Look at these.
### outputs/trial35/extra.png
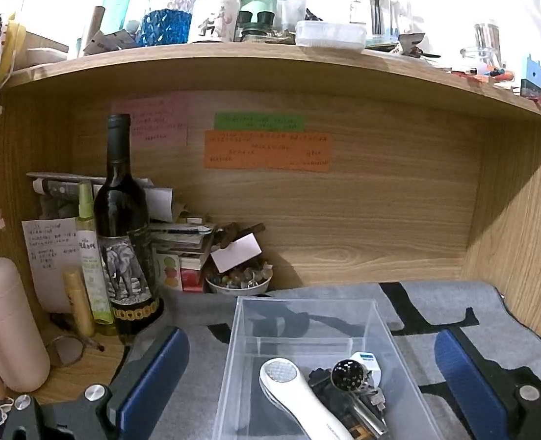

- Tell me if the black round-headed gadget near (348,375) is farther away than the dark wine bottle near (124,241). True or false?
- False.
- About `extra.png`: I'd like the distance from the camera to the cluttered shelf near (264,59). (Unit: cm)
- 25.8 centimeters.
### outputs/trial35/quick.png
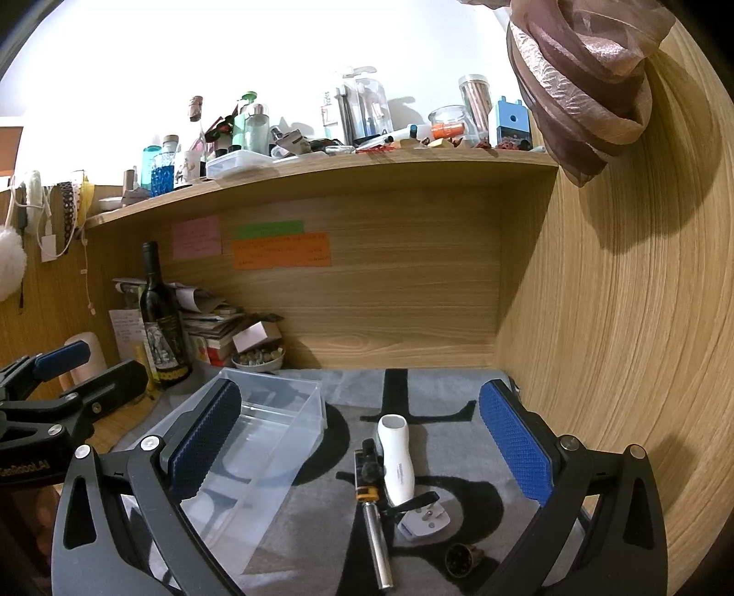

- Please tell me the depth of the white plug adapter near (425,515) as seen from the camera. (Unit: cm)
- 19.6 centimeters.
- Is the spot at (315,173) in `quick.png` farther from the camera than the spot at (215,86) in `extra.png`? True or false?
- False.
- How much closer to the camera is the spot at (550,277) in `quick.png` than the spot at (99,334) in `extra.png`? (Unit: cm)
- 7.2 centimeters.
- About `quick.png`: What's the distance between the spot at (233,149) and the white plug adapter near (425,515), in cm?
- 53.3 centimeters.
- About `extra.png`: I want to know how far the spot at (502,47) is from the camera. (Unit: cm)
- 36.7 centimeters.
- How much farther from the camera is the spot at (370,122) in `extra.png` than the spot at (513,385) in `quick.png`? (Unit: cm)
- 8.8 centimeters.
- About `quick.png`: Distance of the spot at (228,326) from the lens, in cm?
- 49.9 centimeters.
